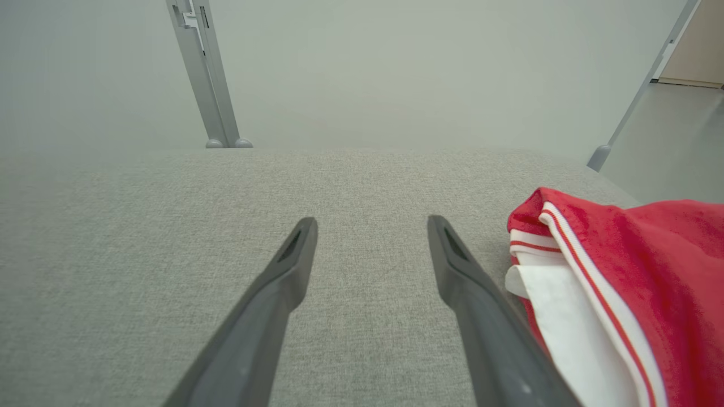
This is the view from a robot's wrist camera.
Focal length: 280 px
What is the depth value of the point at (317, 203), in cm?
25.6

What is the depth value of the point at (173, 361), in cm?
14.6

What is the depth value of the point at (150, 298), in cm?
17.3

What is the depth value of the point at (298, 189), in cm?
27.4

